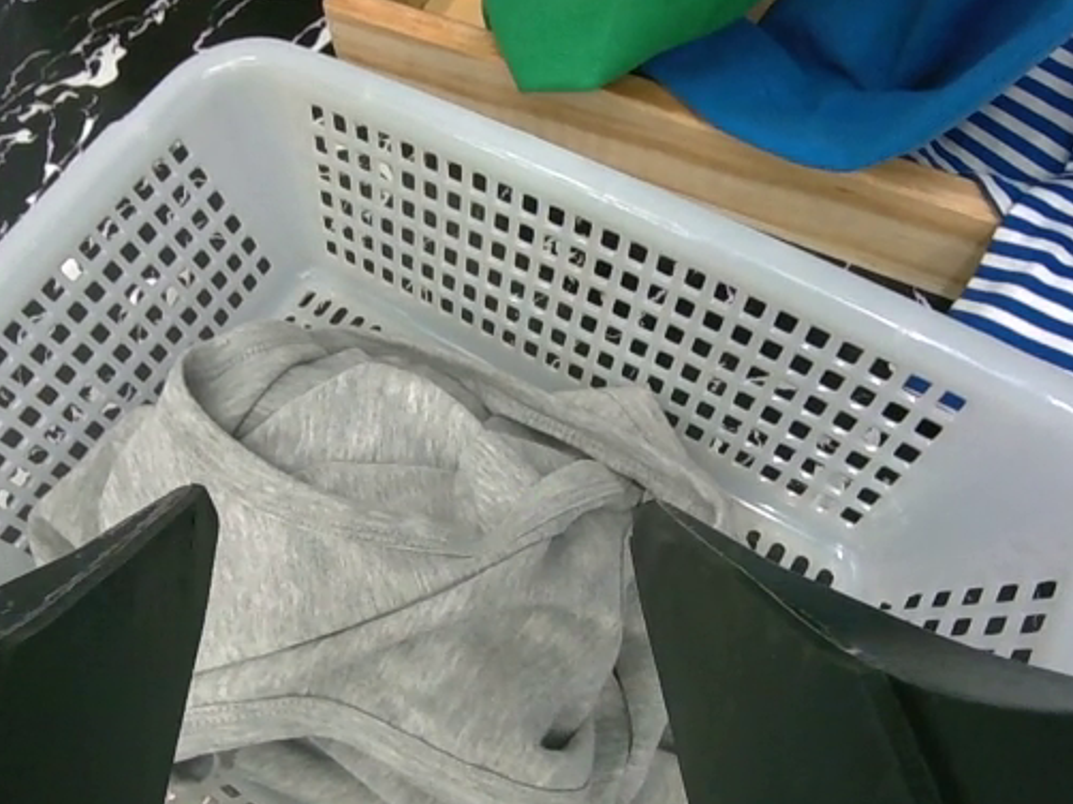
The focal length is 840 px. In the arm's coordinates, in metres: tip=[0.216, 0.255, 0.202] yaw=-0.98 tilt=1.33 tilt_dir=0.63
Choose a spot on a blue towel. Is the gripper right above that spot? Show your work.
Blue towel: at (935, 9)
Going straight down, the gripper lands at: (472, 634)
Gap right in the picture ≈ 0.163 m
Gap up in the picture ≈ 0.191 m
Picture right, in the arm's axes = (cos(yaw), sin(yaw)) = (cos(-0.98), sin(-0.98)) = (0.557, -0.830)
Picture up, in the arm's axes = (-sin(yaw), cos(yaw)) = (0.830, 0.557)
Move = gap right * picture right + gap up * picture up = 0.163 * (0.557, -0.830) + 0.191 * (0.830, 0.557) = (0.249, -0.029) m
New position = tip + move = (0.216, 0.255) + (0.249, -0.029) = (0.465, 0.226) m
Distance to move = sqrt(0.249^2 + (-0.029)^2) = 0.251 m
Lined up (within 0.02 m)? 0.251 >= 0.02, so no
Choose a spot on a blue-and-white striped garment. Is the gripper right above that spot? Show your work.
Blue-and-white striped garment: at (1029, 146)
Going straight down, the gripper lands at: (472, 634)
Gap right in the picture ≈ 0.218 m
Gap up in the picture ≈ 0.184 m
Picture right, in the arm's axes = (cos(yaw), sin(yaw)) = (cos(-0.98), sin(-0.98)) = (0.557, -0.830)
Picture up, in the arm's axes = (-sin(yaw), cos(yaw)) = (0.830, 0.557)
Move = gap right * picture right + gap up * picture up = 0.218 * (0.557, -0.830) + 0.184 * (0.830, 0.557) = (0.274, -0.078) m
New position = tip + move = (0.216, 0.255) + (0.274, -0.078) = (0.490, 0.177) m
Distance to move = sqrt(0.274^2 + (-0.078)^2) = 0.285 m
Lined up (within 0.02 m)? 0.285 >= 0.02, so no
